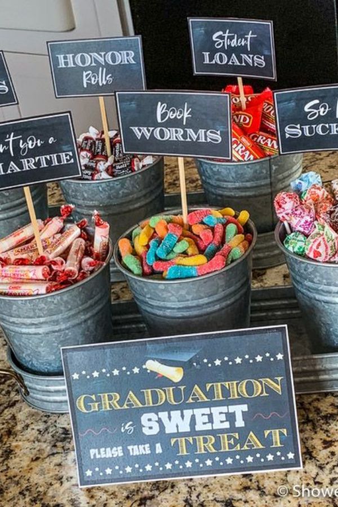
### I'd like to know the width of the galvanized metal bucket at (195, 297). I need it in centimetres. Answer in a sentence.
The galvanized metal bucket at (195, 297) is approximately 9.9 centimetres in width.

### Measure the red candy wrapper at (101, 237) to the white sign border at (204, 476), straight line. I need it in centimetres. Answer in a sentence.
In the real scene, the red candy wrapper at (101, 237) and the white sign border at (204, 476) are separated by 22.8 centimetres, point to point.

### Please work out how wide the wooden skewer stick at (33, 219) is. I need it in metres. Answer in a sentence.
The true width of the wooden skewer stick at (33, 219) is 0.005 metres.

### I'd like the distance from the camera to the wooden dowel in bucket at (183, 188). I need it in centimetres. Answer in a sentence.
The wooden dowel in bucket at (183, 188) sits 88.4 centimetres from the camera.

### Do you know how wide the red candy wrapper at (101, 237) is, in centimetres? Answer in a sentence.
The estimated width of the red candy wrapper at (101, 237) is 1.3 centimetres.

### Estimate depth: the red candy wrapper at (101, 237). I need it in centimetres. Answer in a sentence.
Relative to the camera, the red candy wrapper at (101, 237) sits at a depth of 90.0 centimetres.

